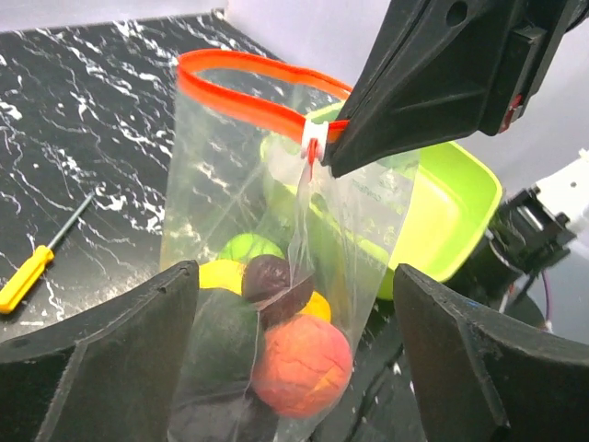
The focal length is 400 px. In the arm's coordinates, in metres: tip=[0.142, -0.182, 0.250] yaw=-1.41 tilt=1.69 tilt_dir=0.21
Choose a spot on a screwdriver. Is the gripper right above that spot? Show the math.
Screwdriver: pixel (32, 272)
Where the gripper would land: below the picture
Gap right in the picture ≈ -0.168 m
Gap up in the picture ≈ 0.128 m
Picture right, in the arm's axes = (cos(yaw), sin(yaw)) = (cos(-1.41), sin(-1.41)) = (0.160, -0.987)
Picture up, in the arm's axes = (-sin(yaw), cos(yaw)) = (0.987, 0.160)
Move = gap right × picture right + gap up × picture up = -0.168 × (0.160, -0.987) + 0.128 × (0.987, 0.160) = (0.099, 0.186) m
Goal = tip + move = (0.142, -0.182) + (0.099, 0.186) = (0.241, 0.004) m
Distance to move = √(0.099² + 0.186²) = 0.211 m
Lined up (within 0.02 m)? 0.211 ≥ 0.02, so no
